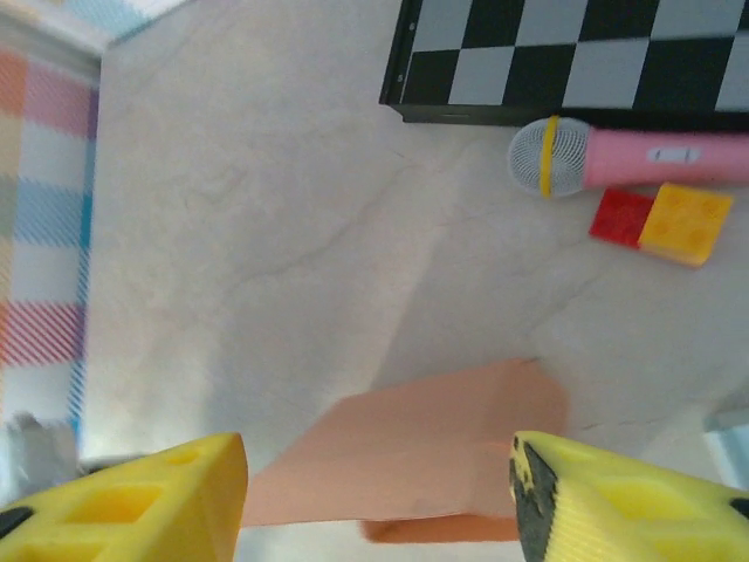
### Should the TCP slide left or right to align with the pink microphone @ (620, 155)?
right

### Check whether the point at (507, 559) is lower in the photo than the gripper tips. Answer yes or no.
yes

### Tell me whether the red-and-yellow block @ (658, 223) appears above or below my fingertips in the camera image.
above

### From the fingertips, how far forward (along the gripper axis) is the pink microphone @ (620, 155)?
8.2 inches

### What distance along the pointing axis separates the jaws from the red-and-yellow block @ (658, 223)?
6.3 inches

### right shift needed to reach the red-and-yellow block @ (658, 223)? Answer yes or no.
yes

